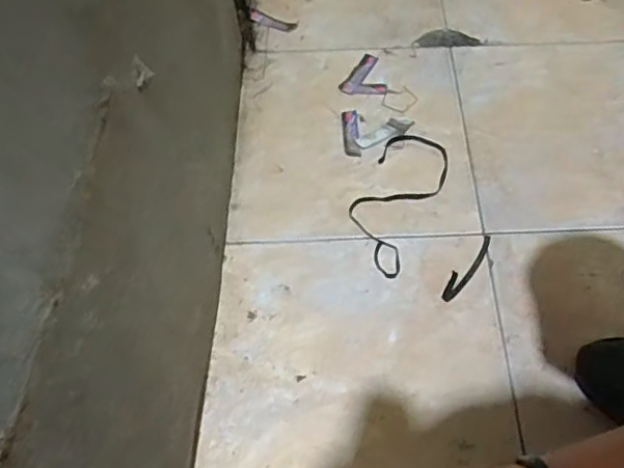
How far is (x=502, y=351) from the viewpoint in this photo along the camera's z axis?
0.678 meters

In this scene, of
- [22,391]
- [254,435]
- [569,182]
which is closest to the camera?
[22,391]

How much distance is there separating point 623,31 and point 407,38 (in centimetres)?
38.9

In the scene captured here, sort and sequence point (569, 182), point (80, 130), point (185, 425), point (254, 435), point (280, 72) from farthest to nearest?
point (280, 72) → point (569, 182) → point (254, 435) → point (185, 425) → point (80, 130)

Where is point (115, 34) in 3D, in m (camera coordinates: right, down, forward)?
(-0.143, -0.147, 0.467)

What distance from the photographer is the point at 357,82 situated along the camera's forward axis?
0.985 metres

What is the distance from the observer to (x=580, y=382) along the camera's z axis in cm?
63.0

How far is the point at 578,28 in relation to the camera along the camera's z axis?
1.019m

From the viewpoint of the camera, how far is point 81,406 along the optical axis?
0.381m

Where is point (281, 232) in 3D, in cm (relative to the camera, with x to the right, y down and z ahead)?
(-3.7, 0.0, 80.3)

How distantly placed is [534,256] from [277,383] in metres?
0.359

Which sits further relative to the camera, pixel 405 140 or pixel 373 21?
pixel 373 21

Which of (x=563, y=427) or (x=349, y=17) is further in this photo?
(x=349, y=17)

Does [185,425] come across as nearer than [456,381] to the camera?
Yes

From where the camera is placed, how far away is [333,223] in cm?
80.6

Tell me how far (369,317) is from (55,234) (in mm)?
432

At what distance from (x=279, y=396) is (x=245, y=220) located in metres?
0.257

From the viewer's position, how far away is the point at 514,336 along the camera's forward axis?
0.687 m

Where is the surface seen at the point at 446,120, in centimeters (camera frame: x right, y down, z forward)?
(21.0, -17.3, 90.6)

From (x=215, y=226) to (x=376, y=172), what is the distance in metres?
0.252

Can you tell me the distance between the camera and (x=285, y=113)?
3.105 feet

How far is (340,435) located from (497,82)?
0.630 m

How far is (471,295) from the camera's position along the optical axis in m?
0.725
